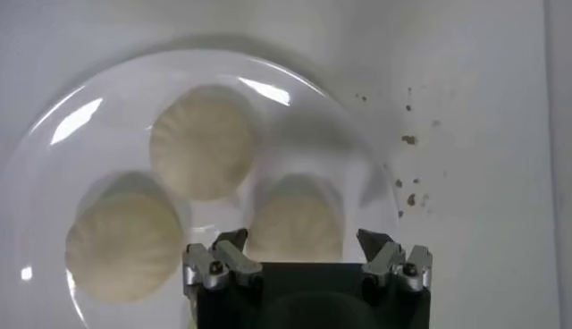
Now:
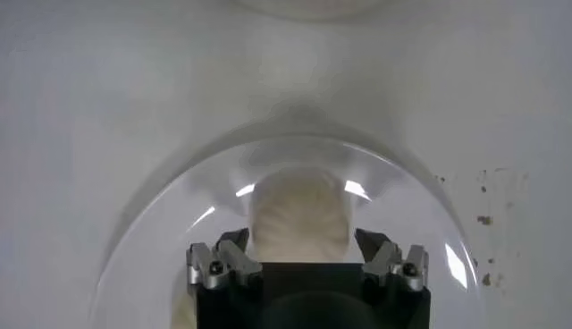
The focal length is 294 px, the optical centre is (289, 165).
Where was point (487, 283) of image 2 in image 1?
[412, 203]
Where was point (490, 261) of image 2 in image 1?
[415, 181]
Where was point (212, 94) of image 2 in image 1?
[111, 14]
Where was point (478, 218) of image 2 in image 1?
[403, 138]
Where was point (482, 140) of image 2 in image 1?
[405, 57]
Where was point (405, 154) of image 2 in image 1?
[322, 72]
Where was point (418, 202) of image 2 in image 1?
[326, 115]
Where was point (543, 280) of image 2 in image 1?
[469, 198]
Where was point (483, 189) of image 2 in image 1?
[408, 107]
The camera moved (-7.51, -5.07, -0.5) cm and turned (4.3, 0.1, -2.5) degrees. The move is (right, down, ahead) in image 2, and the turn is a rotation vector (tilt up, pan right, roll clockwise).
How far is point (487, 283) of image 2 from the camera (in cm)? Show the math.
Match in image 1: (412, 203)
Lens distortion: small
With the camera's turn undone = (412, 203) rotated by (-4.3, -0.1, 2.5) degrees = (411, 231)
Disparity in x = 411 - 487 = -76 px
Pixels from centre = 411 - 289 = 122 px
Depth = (focal length · move right - pixels from centre · move ahead) / disparity = (294 · (-7.51) - 122 · (-0.5)) / (-76) = (-2207.94 - (-61)) / (-76) = -2146.94 / (-76) = 28.2 cm
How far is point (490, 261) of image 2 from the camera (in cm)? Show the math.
Match in image 1: (415, 181)
Lens distortion: small
With the camera's turn undone = (415, 181) rotated by (-4.3, -0.1, 2.5) degrees = (414, 209)
Disparity in x = 414 - 490 = -76 px
Pixels from centre = 414 - 289 = 125 px
Depth = (focal length · move right - pixels from centre · move ahead) / disparity = (294 · (-7.51) - 125 · (-0.5)) / (-76) = (-2207.94 - (-62.5)) / (-76) = -2145.44 / (-76) = 28.2 cm
